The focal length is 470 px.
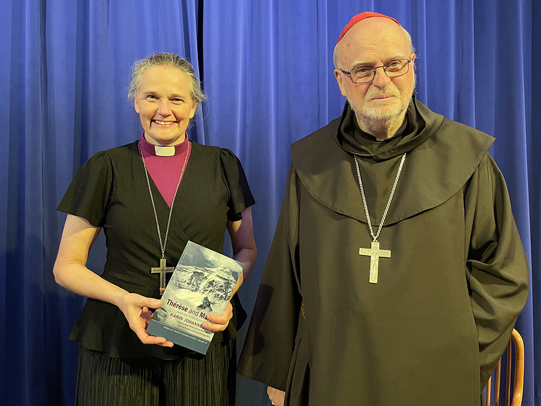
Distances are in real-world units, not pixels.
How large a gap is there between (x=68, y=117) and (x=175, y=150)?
0.83 metres

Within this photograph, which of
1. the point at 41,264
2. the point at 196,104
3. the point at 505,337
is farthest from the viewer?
the point at 41,264

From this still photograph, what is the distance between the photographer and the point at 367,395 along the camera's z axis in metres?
1.51

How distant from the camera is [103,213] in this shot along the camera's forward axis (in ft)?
5.81

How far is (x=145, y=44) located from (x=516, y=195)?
2.06 m

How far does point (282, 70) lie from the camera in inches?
98.9

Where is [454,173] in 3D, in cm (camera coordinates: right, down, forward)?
(61, -10, 156)

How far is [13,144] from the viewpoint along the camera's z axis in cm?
235

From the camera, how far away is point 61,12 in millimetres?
2336

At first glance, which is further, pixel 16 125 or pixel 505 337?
pixel 16 125

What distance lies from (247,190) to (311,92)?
856 millimetres

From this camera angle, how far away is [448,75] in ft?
8.04

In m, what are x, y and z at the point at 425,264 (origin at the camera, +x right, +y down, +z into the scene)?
(0.49, 0.20, 1.51)

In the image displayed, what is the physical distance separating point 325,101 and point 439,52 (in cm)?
66

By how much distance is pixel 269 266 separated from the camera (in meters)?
1.83

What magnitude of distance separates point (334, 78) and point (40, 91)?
148cm

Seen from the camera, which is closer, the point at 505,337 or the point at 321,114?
the point at 505,337

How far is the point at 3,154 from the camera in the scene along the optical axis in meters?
2.32

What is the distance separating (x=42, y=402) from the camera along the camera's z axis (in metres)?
2.33

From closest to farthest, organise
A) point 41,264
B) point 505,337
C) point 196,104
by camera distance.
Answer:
1. point 505,337
2. point 196,104
3. point 41,264

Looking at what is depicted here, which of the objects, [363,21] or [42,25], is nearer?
[363,21]

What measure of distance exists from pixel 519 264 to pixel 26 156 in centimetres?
217

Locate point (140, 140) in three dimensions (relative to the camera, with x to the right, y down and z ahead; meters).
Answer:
(-0.52, -0.25, 1.90)
